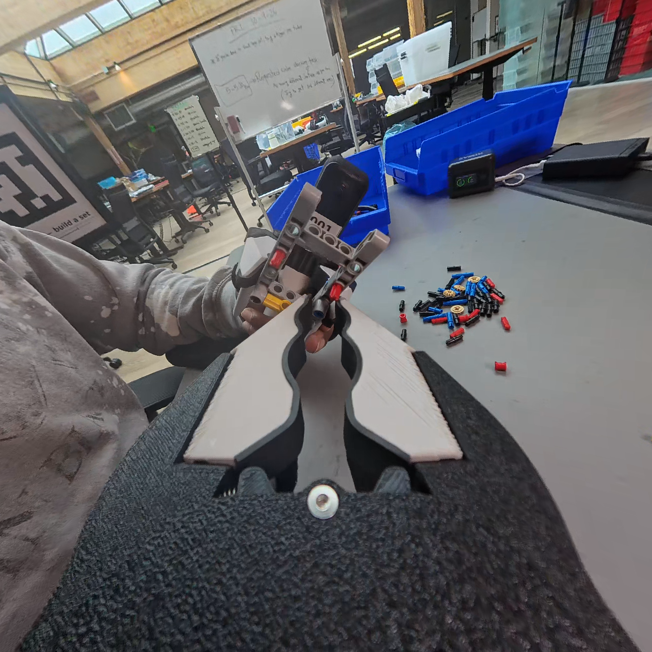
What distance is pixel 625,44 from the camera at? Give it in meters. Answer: Looks like 3.258 m.
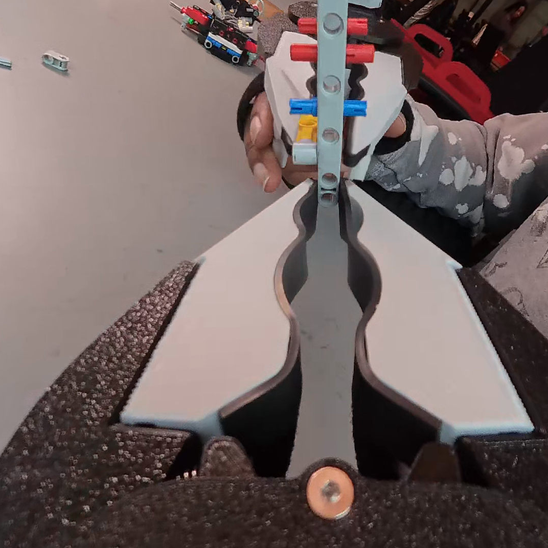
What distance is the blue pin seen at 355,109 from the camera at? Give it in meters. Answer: Looks like 0.121 m.
